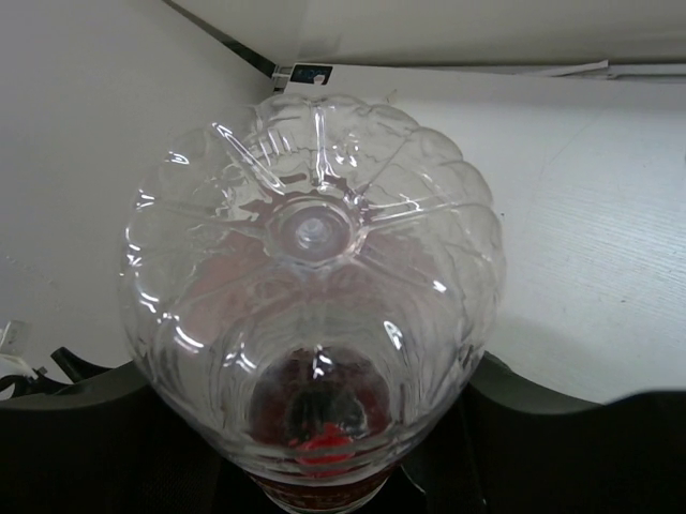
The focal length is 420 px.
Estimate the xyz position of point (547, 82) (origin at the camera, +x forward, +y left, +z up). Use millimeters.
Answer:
(477, -234, 207)

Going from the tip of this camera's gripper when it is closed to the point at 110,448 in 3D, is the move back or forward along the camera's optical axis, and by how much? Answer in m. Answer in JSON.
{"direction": "back", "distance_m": 0.089}

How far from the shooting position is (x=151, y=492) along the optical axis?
75 millimetres

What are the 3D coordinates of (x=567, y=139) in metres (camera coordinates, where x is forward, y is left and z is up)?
(0.453, -0.244, 0.135)

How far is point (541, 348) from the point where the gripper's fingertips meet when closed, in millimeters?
360

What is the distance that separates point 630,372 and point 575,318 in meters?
0.066

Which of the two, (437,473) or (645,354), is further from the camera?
(645,354)

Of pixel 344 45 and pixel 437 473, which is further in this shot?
pixel 344 45

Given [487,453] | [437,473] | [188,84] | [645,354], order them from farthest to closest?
[188,84]
[645,354]
[437,473]
[487,453]

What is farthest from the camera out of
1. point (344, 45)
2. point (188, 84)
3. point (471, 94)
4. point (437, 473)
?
point (188, 84)

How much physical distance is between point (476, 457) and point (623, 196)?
0.436 meters

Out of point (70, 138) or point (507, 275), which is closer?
point (507, 275)

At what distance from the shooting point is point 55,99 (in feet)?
2.100

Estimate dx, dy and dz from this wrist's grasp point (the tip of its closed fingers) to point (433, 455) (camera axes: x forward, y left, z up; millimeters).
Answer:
(-50, -28, -29)

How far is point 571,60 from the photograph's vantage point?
46.5 centimetres

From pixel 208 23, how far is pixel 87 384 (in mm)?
840

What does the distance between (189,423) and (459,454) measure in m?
0.058

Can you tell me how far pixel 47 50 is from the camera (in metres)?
0.615

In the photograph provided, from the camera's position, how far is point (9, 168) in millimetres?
631

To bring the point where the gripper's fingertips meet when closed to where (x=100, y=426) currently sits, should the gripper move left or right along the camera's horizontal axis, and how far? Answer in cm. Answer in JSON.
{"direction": "left", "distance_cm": 2.8}

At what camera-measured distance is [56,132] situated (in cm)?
65.5

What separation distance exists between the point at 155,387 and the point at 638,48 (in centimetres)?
51.5

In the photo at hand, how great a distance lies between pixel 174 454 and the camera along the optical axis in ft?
0.274

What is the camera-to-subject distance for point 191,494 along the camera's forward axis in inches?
3.67

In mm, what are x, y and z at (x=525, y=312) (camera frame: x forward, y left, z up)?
(449, -196, -52)

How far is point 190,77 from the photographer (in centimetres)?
76.8

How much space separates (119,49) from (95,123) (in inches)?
4.95
